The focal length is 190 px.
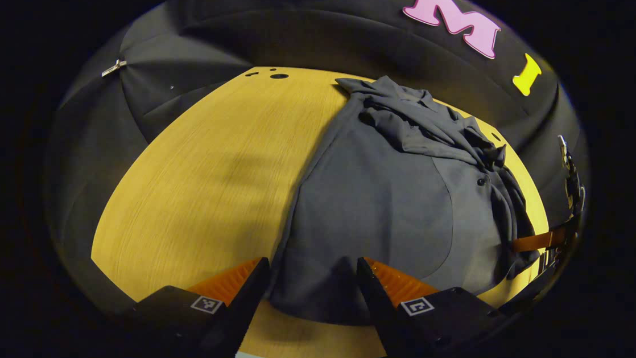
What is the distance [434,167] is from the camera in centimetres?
23.7

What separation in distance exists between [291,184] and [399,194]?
12.3cm

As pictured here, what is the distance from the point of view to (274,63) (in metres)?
0.498

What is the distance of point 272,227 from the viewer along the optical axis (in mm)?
155

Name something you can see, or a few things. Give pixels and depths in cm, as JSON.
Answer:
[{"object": "yellow wooden counter", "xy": [202, 167], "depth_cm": 19.1}, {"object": "dark grey shirt", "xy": [383, 202], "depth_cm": 18.6}, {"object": "sleeves", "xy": [429, 131], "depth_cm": 27.5}]

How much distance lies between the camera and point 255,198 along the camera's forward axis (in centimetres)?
17.3

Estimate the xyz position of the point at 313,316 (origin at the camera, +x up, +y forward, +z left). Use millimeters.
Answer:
(-121, 103, 3)

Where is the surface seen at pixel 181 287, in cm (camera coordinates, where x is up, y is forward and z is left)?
(-10.6, 9.6, 11.9)

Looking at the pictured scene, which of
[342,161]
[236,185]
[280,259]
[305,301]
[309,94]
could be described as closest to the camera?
[305,301]

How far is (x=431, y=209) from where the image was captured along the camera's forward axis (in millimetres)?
185

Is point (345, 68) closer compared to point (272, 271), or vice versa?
point (272, 271)

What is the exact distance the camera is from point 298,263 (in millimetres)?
133

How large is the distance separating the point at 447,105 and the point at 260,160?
702 millimetres

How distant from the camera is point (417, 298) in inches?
2.48

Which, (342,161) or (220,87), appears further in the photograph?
(220,87)

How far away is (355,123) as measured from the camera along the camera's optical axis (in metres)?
0.291

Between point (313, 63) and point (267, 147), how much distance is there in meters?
0.469

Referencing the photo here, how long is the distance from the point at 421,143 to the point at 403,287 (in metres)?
0.252
